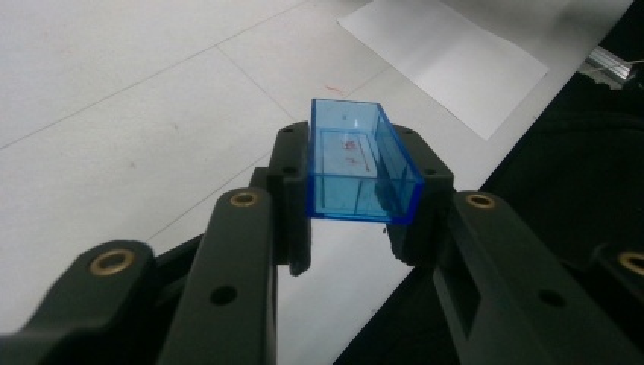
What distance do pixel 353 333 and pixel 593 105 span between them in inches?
12.12

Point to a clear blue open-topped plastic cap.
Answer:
[354, 155]

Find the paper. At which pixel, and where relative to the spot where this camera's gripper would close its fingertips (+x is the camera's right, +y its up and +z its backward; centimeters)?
(448, 52), offset (10.1, 10.4, -16.7)

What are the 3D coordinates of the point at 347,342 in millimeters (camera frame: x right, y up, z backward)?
(12, -79, -163)

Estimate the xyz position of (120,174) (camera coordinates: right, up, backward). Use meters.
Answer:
(-0.112, 0.005, -0.182)

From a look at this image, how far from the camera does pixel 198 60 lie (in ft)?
0.746

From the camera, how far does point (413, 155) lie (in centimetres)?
9.8

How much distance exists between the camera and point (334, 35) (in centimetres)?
26.1

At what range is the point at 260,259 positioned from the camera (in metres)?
0.062

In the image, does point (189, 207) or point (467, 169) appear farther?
point (467, 169)

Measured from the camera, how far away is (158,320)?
0.211 feet

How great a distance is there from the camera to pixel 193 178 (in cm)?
18.8

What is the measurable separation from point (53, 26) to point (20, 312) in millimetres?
184

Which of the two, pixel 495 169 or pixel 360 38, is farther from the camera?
pixel 360 38

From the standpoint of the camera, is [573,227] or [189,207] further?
[573,227]

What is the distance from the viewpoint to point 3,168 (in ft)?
0.565

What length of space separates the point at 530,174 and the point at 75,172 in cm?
30.9

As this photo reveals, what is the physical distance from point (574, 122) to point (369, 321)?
0.252 m

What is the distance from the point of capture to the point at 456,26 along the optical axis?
29.2 cm
